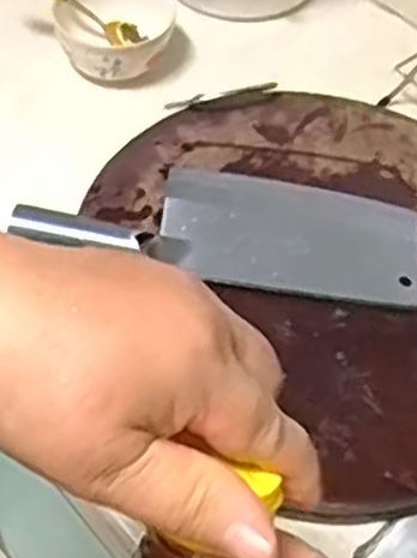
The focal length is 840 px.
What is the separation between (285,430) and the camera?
257mm

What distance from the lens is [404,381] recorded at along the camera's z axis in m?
0.584

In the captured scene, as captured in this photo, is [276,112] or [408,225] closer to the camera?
[408,225]

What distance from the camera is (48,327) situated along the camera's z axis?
0.744ft

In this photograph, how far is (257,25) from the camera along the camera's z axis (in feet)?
2.933

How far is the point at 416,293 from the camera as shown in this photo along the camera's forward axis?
637 millimetres

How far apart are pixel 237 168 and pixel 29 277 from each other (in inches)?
19.05

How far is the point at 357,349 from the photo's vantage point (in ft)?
1.967

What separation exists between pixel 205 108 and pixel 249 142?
52 millimetres

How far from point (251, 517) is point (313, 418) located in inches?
13.60

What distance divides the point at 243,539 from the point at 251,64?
704 millimetres

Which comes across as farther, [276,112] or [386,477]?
[276,112]

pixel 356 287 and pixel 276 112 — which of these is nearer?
pixel 356 287

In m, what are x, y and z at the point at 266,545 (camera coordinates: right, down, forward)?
(0.015, 0.071, 0.232)

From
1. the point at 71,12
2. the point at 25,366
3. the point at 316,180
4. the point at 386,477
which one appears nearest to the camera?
the point at 25,366

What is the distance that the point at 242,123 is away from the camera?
29.07 inches

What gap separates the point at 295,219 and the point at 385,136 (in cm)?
14.8

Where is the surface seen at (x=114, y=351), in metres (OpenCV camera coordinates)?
(-0.025, 0.019, 0.226)

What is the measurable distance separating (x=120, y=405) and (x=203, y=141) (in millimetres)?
519

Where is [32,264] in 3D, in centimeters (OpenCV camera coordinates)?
(-5.1, -0.4, 24.5)

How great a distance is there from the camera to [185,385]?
0.769 feet

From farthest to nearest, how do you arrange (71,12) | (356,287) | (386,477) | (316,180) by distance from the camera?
(71,12) → (316,180) → (356,287) → (386,477)

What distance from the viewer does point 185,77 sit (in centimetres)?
84.3
